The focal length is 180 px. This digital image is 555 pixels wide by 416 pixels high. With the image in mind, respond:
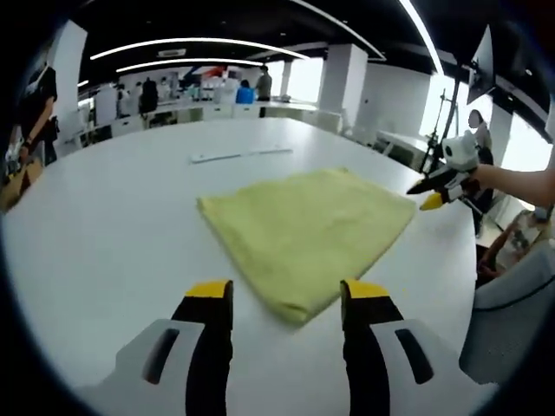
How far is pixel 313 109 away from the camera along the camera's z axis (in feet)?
9.42

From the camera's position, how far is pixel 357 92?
3672mm

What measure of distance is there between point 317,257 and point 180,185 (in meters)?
0.26

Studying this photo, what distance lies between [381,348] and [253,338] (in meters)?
0.11

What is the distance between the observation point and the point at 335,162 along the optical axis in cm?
49.2

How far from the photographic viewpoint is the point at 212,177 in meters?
0.33

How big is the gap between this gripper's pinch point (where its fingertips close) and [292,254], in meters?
0.07

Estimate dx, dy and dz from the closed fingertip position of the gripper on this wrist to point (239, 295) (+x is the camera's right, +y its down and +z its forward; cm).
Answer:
(-3.9, 3.2, 2.3)

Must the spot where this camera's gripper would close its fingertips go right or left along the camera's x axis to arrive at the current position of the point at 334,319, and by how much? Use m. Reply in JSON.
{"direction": "right", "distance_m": 0.046}

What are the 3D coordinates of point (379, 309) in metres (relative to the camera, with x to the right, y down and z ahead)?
(0.047, 0.053, 0.072)

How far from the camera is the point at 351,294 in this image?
0.293ft

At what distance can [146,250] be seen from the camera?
16.3 cm

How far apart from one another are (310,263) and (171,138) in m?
0.63

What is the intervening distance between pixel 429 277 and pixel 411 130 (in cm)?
472.0

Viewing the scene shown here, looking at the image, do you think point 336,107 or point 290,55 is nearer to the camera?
point 336,107

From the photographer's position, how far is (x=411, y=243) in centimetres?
23.5

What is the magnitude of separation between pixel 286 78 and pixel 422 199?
21.070 feet

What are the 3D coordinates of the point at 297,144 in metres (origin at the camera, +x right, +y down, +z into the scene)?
(0.039, -0.201, 0.595)

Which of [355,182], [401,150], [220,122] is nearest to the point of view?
[355,182]

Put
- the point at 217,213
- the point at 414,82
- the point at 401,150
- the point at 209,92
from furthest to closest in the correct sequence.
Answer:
the point at 209,92, the point at 414,82, the point at 401,150, the point at 217,213

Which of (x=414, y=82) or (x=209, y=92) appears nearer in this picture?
(x=414, y=82)

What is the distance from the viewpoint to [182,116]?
3.55 meters

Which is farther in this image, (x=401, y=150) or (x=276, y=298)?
(x=401, y=150)

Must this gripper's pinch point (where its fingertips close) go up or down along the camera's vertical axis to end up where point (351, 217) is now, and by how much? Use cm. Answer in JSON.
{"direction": "up", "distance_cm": 2.9}

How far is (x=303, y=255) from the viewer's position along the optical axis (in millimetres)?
198

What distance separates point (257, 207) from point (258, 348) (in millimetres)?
186

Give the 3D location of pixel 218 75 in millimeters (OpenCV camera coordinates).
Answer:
(-2162, -4167, 4632)
